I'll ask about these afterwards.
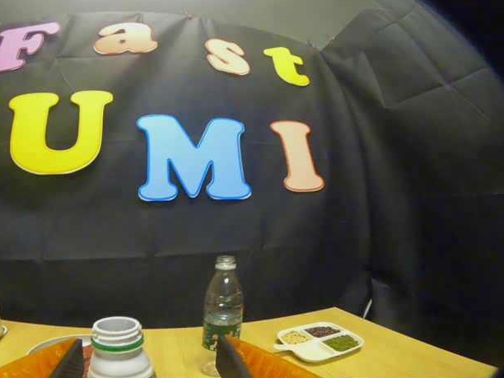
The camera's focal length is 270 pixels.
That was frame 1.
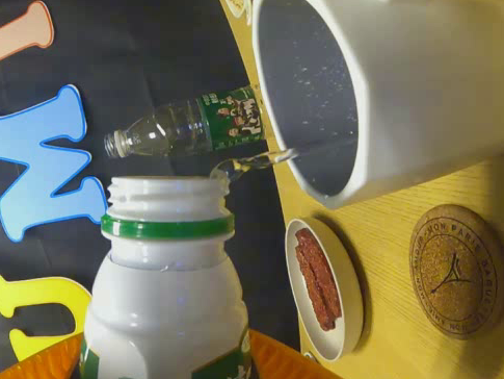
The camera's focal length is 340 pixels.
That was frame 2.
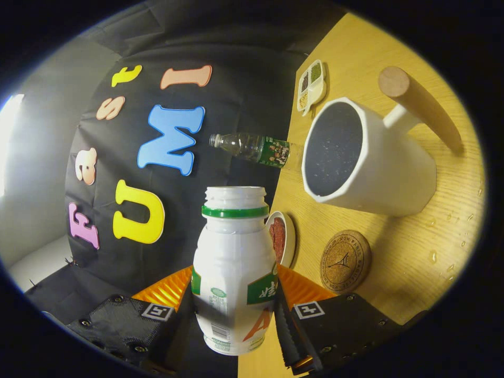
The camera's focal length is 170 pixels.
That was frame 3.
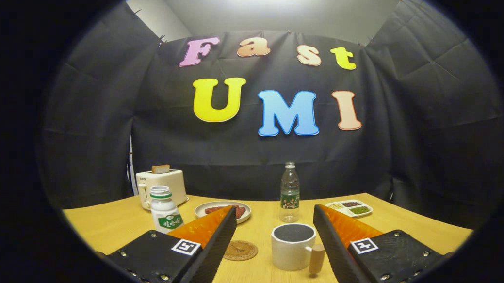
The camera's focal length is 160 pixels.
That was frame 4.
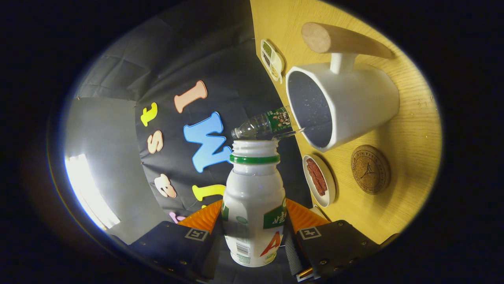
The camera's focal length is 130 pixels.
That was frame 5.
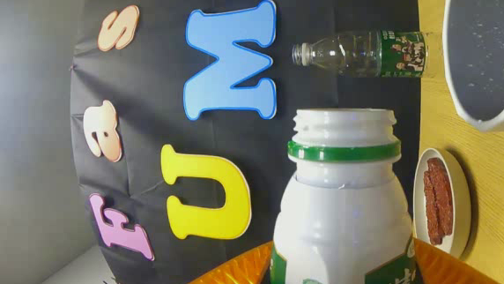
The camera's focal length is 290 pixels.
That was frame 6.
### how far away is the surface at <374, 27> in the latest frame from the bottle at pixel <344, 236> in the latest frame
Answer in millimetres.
Just about 700 mm.

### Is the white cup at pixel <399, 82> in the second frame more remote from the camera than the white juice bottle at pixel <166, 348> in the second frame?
No

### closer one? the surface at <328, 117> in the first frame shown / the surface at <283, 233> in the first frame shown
The surface at <283, 233> in the first frame shown is in front.

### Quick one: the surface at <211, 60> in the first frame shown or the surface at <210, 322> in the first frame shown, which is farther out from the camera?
Probably the surface at <211, 60> in the first frame shown.

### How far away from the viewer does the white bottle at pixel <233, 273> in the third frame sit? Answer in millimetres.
The white bottle at pixel <233, 273> in the third frame sits about 83 mm away.

